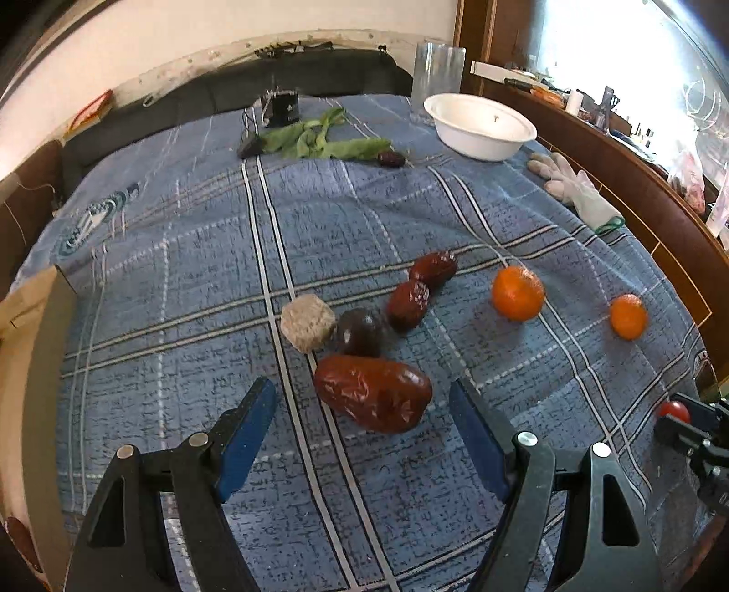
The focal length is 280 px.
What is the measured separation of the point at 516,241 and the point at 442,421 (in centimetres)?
15.4

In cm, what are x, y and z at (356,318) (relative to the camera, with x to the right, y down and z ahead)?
(-0.3, 0.5, 12.5)

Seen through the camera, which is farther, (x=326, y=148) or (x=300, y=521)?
(x=326, y=148)

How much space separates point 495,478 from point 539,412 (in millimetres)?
73

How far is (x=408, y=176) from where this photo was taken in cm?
20.9

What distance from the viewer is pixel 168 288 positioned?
0.498 ft

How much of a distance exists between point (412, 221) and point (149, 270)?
195 mm

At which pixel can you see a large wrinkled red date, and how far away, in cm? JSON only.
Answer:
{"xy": [374, 393], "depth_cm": 9.7}

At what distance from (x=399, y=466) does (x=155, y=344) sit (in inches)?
5.70

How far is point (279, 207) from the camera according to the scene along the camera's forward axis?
19.2 centimetres

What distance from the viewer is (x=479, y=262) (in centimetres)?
17.5

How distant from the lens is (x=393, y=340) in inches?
5.46

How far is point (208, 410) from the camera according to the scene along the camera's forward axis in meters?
0.111

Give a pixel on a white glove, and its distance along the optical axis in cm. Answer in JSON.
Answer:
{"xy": [579, 194], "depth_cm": 22.8}

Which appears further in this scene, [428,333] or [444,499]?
[428,333]

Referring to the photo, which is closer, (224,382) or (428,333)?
(224,382)

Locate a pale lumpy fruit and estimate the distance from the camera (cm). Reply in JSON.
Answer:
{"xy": [306, 322], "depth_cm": 12.6}

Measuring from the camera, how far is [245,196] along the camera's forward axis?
208mm

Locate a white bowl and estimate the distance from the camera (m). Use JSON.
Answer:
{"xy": [480, 126], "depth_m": 0.313}

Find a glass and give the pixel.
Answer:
[438, 68]

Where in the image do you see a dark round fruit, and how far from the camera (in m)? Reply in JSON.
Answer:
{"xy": [360, 333], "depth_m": 0.122}

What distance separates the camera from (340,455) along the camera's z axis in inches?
4.10

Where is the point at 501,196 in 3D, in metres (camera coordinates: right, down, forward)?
(0.114, -0.091, 0.199)
